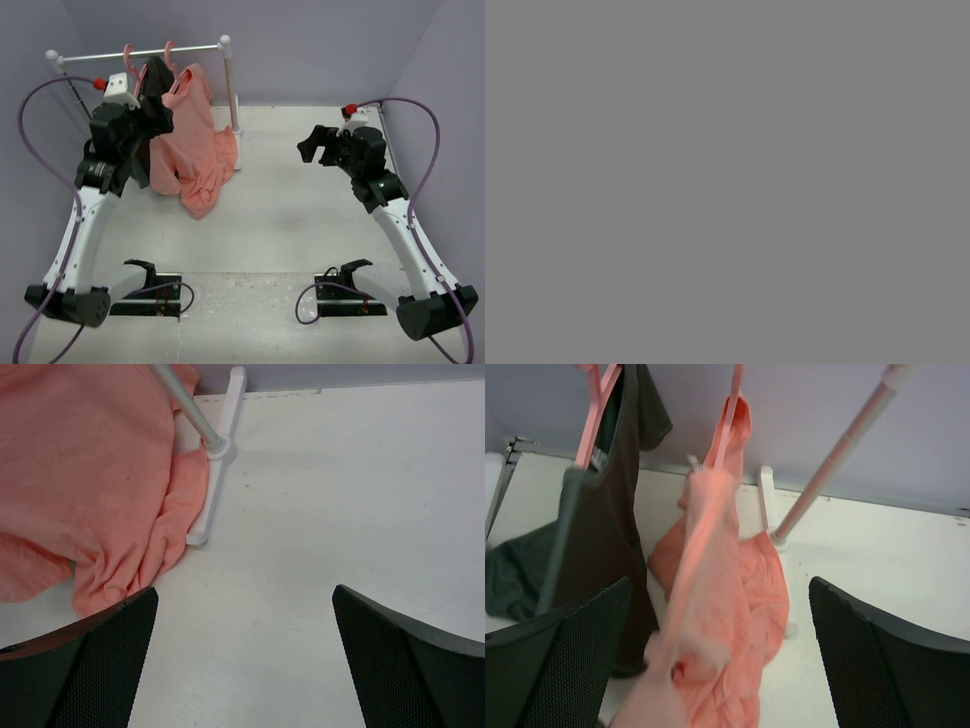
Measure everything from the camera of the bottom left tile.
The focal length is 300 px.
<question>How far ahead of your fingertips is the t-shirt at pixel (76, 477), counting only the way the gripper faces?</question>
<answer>29.6 cm</answer>
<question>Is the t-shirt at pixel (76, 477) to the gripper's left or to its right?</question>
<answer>Left</answer>
